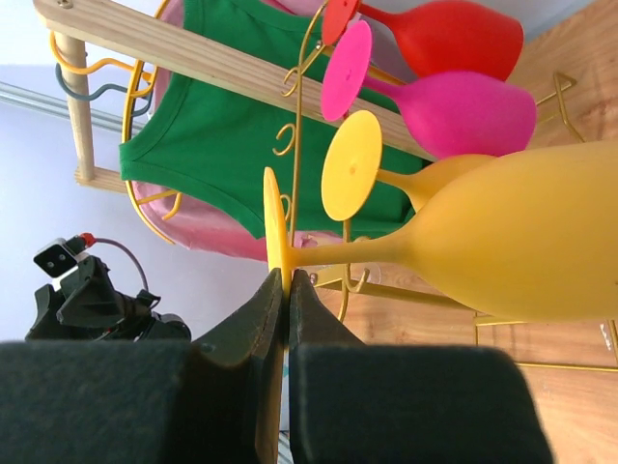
Let me know the depth of the spot at [521, 362]. (Unit: cm) Roughly is fine.
about 46 cm
Let me know the depth of the spot at [603, 192]. (Unit: cm) Roughly is fine.
about 12 cm
Let me know the depth of the spot at [564, 292]. (Unit: cm) Roughly is fine.
about 13 cm
Let me know the depth of the spot at [370, 334]. (Unit: cm) Roughly is fine.
about 74 cm
Let me know the depth of the spot at [392, 14]. (Unit: cm) Roughly is fine.
about 33 cm
Let me know the depth of the spot at [277, 67]. (Unit: cm) Roughly is fine.
about 46 cm
